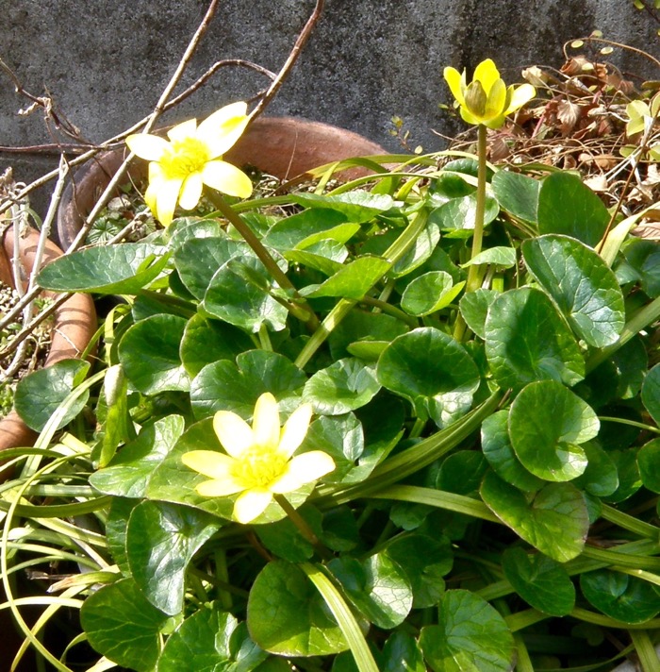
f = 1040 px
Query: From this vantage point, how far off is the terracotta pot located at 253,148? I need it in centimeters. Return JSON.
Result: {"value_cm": 70.3}
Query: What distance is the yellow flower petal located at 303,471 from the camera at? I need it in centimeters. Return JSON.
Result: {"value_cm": 34.9}
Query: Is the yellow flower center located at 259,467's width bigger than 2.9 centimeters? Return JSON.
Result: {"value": false}
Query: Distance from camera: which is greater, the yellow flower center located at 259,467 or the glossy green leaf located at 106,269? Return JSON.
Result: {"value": "glossy green leaf"}
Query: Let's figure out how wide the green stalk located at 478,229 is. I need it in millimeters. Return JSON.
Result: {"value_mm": 3}
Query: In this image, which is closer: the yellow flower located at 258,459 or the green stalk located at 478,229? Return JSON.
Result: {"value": "yellow flower"}
